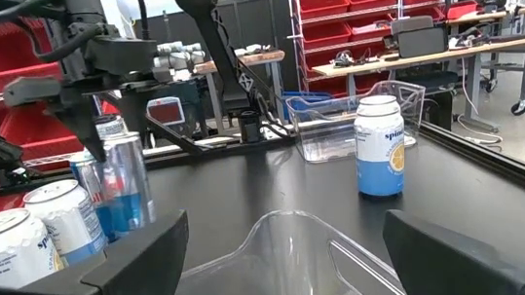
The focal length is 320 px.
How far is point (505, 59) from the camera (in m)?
2.893
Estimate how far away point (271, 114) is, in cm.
81.8
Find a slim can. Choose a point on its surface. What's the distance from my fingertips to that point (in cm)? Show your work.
Where the fingertips would meet: at (286, 220), depth ≈ 10.9 cm
Slim can: at (131, 204), depth ≈ 39.2 cm
Ahead = object depth - fingertip depth = 39.2 - 10.9 = 28.3 cm
Right of the fingertips ≈ -16.5 cm
Down from the fingertips ≈ 3.0 cm
Distance = sqrt(ahead^2 + right^2 + down^2) = sqrt(28.3^2 + (-16.5)^2 + 3.0^2) = 32.9 cm
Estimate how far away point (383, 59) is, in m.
2.502
